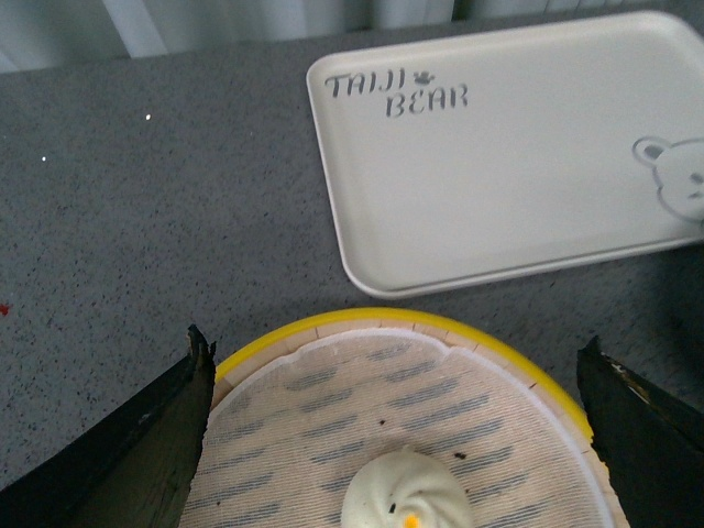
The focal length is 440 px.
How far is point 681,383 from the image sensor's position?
26.6 centimetres

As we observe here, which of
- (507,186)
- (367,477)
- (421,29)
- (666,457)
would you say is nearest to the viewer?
(666,457)

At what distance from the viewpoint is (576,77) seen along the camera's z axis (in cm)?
42.7

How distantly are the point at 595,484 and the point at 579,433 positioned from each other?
0.85 inches

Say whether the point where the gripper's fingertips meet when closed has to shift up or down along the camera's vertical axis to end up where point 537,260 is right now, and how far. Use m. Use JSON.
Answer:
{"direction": "up", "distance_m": 0.029}

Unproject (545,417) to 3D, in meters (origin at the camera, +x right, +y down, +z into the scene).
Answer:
(0.094, 0.071, 0.212)

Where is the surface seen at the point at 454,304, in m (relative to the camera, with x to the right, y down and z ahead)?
(0.068, 0.022, 0.289)

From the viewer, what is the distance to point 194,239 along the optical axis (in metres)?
0.331

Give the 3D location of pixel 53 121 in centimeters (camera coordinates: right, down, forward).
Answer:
(-28.7, -14.4, 41.9)

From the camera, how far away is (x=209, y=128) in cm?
40.2

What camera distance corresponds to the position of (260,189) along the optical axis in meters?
0.354

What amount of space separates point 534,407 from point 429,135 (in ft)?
0.823

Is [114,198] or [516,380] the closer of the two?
[516,380]

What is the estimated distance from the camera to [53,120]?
420mm

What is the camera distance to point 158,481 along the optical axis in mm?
76

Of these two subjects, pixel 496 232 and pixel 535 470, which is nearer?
pixel 535 470

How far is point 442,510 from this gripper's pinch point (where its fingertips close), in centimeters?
11.9

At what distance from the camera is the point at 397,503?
0.603 ft

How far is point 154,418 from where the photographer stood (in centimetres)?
7.4

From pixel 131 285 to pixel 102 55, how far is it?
0.309 metres

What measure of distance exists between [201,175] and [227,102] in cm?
9.7

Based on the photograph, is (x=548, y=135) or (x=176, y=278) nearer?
(x=176, y=278)

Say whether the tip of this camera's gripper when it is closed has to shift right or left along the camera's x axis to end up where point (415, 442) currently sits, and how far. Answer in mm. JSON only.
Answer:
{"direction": "right", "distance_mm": 24}

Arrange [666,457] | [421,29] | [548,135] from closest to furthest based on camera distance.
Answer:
[666,457]
[548,135]
[421,29]

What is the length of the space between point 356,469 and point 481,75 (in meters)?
0.381

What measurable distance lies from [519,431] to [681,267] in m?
0.190

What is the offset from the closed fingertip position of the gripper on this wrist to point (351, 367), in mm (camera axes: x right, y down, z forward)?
(-9, 32, 141)
